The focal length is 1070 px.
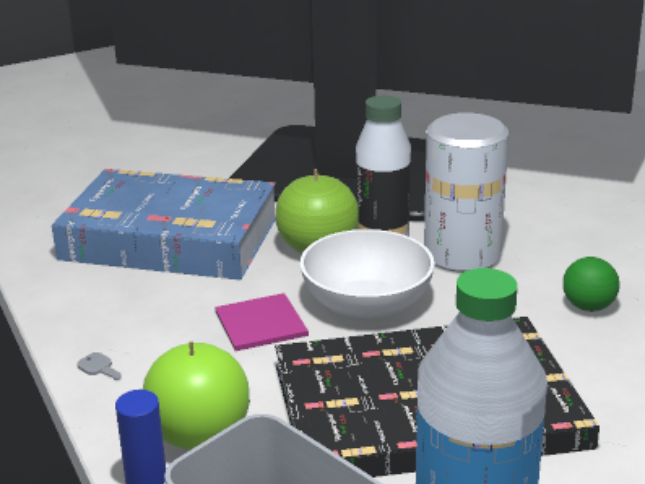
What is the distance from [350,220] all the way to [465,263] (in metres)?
0.103

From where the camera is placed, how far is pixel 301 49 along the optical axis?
1.045 metres

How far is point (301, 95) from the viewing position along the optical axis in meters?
1.293

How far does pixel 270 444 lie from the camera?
25.89 inches

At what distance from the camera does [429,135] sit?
88.2 cm

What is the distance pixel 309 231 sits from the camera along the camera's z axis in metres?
0.912

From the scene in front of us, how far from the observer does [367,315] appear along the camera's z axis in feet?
2.742

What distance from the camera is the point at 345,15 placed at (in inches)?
38.77

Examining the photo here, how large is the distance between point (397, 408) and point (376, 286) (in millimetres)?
181

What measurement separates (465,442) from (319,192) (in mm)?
393

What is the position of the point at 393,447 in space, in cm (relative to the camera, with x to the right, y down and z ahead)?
(4.5, 13.1, 69.6)

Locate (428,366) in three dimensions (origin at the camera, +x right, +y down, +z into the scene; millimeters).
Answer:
(55, 65, 569)

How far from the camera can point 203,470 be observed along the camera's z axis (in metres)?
0.633

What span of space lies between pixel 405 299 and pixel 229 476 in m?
0.235

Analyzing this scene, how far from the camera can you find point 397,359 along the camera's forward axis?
0.780 m

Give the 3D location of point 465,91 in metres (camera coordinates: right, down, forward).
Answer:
(0.133, -0.141, 1.010)
